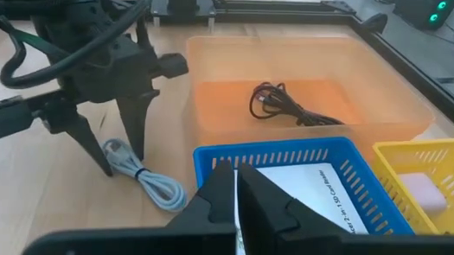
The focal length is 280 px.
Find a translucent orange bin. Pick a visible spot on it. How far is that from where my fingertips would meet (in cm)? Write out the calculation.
Where the fingertips would meet: pixel (243, 181), depth ≈ 10.9 cm
Translucent orange bin: pixel (343, 83), depth ≈ 43.0 cm
Ahead = object depth - fingertip depth = 43.0 - 10.9 = 32.1 cm
Right of the fingertips ≈ 18.7 cm
Down from the fingertips ≈ -9.7 cm
Distance = √(ahead² + right² + down²) = √(32.1² + 18.7² + (-9.7)²) = 38.4 cm
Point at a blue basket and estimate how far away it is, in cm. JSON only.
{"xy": [332, 150], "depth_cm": 27.6}
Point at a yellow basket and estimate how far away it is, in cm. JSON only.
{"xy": [453, 161], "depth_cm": 28.8}
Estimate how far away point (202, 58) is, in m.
0.395
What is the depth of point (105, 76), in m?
0.217
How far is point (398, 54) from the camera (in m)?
0.492
